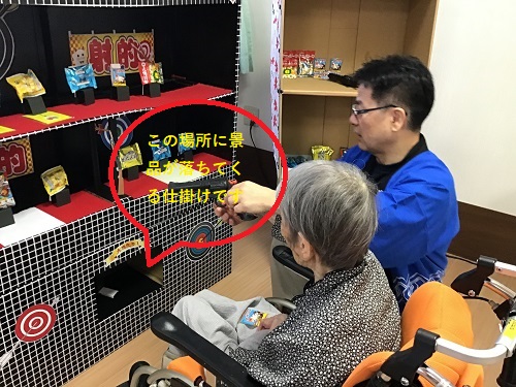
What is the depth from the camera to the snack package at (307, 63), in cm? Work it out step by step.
Edge pixels: (307, 50), (306, 76)
Physical size parallel to the image plane ~ 13.3 cm
Size in pixels = sqrt((307 - 306)**2 + (76 - 50)**2) = 26 px
Focal length ~ 460 px
Distance = focal length * physical size / size in pixels = 460 * 13.3 / 26 = 235.3 cm
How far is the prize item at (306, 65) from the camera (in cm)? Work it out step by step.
Edge pixels: (307, 50), (306, 76)
Physical size parallel to the image plane ~ 13.2 cm
Size in pixels = sqrt((307 - 306)**2 + (76 - 50)**2) = 26 px
Distance = focal length * physical size / size in pixels = 460 * 13.2 / 26 = 233.5 cm
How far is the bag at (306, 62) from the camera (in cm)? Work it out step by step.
Edge pixels: (306, 50), (306, 76)
Physical size parallel to the image plane ~ 13.3 cm
Size in pixels = 76 - 50 = 26 px
Distance = focal length * physical size / size in pixels = 460 * 13.3 / 26 = 235.3 cm
